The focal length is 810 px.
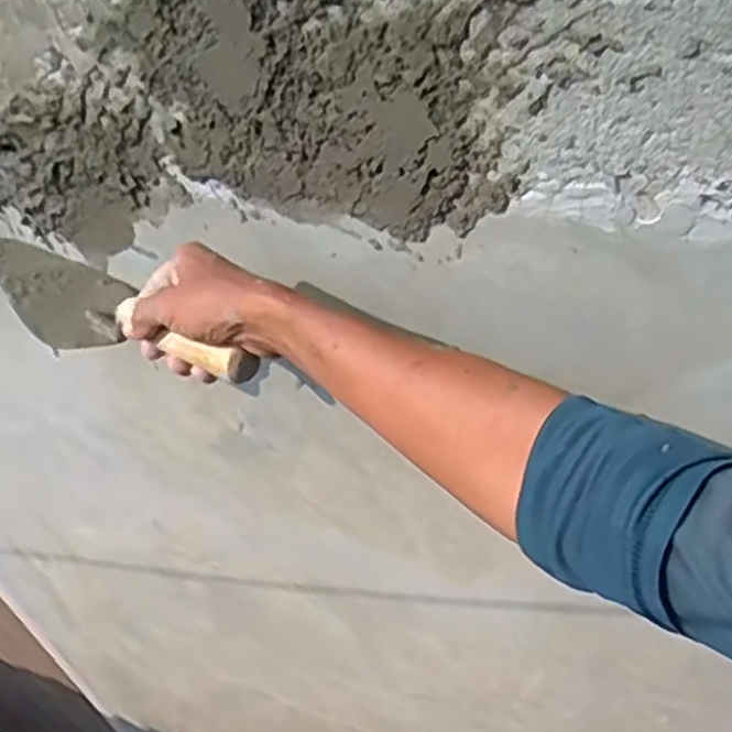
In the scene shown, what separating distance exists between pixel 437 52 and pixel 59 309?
1.272ft

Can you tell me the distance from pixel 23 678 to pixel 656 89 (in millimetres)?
2019

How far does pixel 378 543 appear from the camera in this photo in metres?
0.875

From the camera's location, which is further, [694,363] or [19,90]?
[19,90]

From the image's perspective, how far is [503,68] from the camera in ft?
1.607

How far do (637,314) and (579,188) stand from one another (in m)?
0.101

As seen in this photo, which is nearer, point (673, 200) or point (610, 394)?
point (673, 200)

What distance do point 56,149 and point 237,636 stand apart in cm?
77.7

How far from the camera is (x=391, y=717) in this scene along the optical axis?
1178 millimetres

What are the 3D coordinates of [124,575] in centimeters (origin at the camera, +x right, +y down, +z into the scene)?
(-35.0, 30.6, 117.7)

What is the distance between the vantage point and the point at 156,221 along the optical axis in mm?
682

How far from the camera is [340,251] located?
63.3 cm

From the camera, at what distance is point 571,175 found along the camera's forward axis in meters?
0.517

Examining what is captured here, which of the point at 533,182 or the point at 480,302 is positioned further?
the point at 480,302

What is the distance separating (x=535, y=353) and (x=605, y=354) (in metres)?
0.053

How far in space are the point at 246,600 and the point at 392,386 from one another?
71.8 centimetres

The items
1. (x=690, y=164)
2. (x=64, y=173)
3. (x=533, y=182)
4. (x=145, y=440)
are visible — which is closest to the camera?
(x=690, y=164)

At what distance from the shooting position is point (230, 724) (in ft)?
4.788

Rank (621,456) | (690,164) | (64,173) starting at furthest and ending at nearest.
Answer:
(64,173), (690,164), (621,456)

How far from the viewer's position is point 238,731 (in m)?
1.464

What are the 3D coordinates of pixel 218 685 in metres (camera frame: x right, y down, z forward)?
(-0.252, 0.546, 1.352)

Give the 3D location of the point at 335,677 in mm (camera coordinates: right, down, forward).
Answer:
(-46, 461, 1160)

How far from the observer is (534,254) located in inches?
22.21
